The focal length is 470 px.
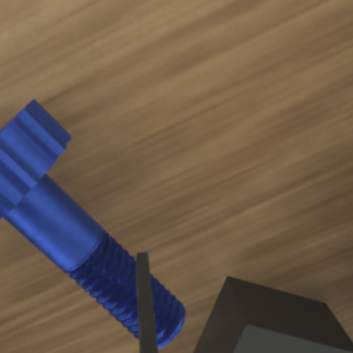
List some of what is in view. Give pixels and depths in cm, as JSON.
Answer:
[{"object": "bolt", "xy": [47, 218], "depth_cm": 14.0}]

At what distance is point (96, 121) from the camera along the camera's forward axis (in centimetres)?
16.4

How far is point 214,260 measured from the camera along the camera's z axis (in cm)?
19.0

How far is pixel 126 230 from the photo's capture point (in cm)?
18.1

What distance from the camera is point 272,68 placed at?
0.543 feet

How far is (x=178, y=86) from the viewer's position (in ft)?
0.537

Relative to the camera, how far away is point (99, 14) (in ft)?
0.498

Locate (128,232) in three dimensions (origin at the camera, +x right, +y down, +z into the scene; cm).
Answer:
(-1.9, 2.2, 18.1)

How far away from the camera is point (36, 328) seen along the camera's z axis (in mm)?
192

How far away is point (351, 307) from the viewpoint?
205mm
